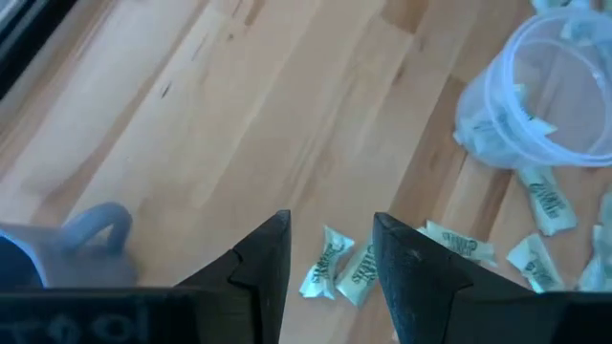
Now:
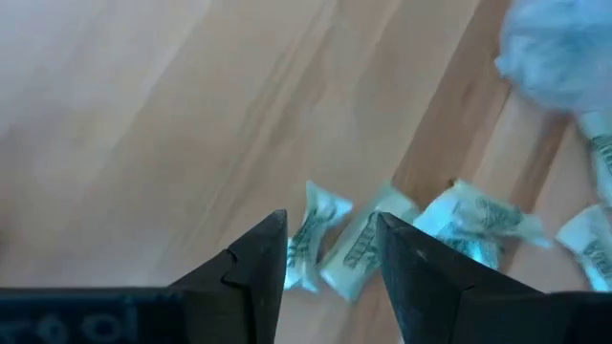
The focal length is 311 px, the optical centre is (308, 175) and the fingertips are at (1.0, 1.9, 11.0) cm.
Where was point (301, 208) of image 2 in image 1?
[321, 243]
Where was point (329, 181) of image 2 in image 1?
[339, 224]
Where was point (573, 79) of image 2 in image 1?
[510, 144]
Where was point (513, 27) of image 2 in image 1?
[463, 110]
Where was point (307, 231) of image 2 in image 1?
[326, 259]
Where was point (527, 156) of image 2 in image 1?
[481, 201]
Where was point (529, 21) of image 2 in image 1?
[474, 106]
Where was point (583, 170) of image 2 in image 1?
[525, 209]
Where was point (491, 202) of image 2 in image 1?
[455, 234]
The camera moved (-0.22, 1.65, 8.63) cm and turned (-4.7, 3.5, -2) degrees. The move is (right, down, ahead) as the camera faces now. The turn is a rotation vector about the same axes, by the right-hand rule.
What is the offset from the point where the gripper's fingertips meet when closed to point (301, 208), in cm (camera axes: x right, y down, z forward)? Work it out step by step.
In image 1: (321, 243)
Lens distortion: small
With the camera's turn undone = (321, 243) rotated by (4.7, -3.5, 2) degrees = (300, 217)
Shift in y = 217 - 208 = 9 px, too small to triangulate
Depth by eye: about 16.2 cm
Right of the camera = (x - centre x) * depth / focal length = (301 - 308) * 16.2 / 311 = -0.4 cm
Down from the camera = (y - centre y) * depth / focal length = (208 - 175) * 16.2 / 311 = 1.7 cm
Offset = (right, down, depth) - fingertips = (-0.4, 1.7, 16.2) - (1.0, 1.9, 11.0) = (-1.4, -0.2, 5.2) cm
Between the fingers? no
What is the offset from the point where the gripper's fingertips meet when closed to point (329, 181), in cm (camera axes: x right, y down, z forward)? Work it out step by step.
In image 1: (339, 224)
Lens distortion: small
With the camera's turn undone = (339, 224) rotated by (4.7, -3.5, 2) degrees = (318, 199)
Shift in y = 199 - 181 = 18 px
Pixels from centre = 199 - 175 = 24 px
Depth = (focal length * move down - pixels from centre * move ahead) / shift = (311 * 1.65 - 24 * 8.63) / 18 = (513.15 - 207.12) / 18 = 306.03 / 18 = 17.0 cm
Right of the camera = (x - centre x) * depth / focal length = (329 - 308) * 17.0 / 311 = 1.1 cm
Down from the camera = (y - centre y) * depth / focal length = (181 - 175) * 17.0 / 311 = 0.3 cm
Offset = (right, down, depth) - fingertips = (1.1, 0.3, 17.0) - (1.0, 1.9, 11.0) = (0.1, -1.6, 6.0) cm
Between the fingers? no
